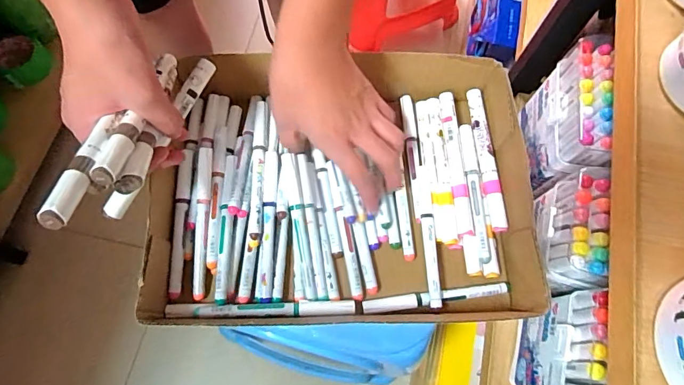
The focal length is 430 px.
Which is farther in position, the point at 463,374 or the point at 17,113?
the point at 17,113

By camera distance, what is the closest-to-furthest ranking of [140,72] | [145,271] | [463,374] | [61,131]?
1. [140,72]
2. [145,271]
3. [463,374]
4. [61,131]

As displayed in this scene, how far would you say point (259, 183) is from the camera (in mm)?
388

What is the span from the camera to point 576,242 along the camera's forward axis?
0.350m

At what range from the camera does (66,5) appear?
26.0 centimetres

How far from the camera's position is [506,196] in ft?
1.305

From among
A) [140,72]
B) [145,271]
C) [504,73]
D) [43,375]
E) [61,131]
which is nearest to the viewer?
[140,72]

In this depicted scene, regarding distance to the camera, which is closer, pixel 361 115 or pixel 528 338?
pixel 361 115

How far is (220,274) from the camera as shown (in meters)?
0.374

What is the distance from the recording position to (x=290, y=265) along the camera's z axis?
0.389m

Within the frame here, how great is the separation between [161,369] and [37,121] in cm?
52.5

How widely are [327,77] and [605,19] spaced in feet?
1.011

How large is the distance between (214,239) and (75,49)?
182 mm

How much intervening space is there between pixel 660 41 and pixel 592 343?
0.230 m

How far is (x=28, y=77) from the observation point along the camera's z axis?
0.827 metres

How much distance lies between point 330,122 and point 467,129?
0.157m

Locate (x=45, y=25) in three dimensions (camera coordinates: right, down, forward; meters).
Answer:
(-0.578, -0.325, 0.831)

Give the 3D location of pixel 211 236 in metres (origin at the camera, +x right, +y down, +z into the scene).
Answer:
(-0.117, 0.039, 0.384)

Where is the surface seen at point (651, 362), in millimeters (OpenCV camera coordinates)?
(177, 97, 243)

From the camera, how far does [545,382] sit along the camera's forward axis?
14.66 inches

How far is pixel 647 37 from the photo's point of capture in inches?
12.20

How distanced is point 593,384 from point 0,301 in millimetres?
881

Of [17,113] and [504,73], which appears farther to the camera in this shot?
[17,113]
